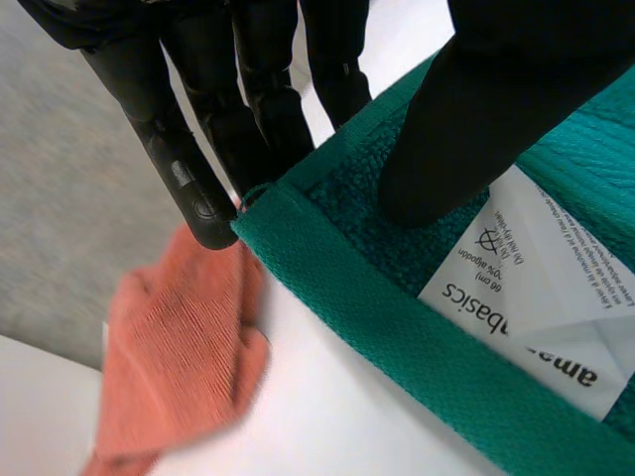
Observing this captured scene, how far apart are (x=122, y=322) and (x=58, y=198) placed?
37.7 centimetres

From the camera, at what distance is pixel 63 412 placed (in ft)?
1.525

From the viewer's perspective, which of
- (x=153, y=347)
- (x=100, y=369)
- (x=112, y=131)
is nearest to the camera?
(x=153, y=347)

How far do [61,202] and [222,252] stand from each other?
0.376m

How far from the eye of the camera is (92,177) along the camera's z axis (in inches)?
20.68

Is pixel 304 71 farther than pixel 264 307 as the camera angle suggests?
Yes

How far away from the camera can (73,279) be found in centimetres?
55.0

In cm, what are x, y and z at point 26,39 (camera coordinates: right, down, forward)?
(-34.6, -24.0, 45.8)

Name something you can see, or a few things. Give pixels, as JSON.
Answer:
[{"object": "white label", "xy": [536, 298]}]

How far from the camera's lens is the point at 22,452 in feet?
1.270

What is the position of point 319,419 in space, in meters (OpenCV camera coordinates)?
(0.001, 0.097, 0.211)

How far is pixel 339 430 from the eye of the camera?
0.198 meters

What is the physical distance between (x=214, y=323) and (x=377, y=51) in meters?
0.382

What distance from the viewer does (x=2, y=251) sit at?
506mm

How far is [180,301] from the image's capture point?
9.29 inches

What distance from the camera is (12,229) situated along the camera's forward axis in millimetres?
504

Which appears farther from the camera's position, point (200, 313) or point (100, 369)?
point (100, 369)

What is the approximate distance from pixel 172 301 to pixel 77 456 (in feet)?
1.058
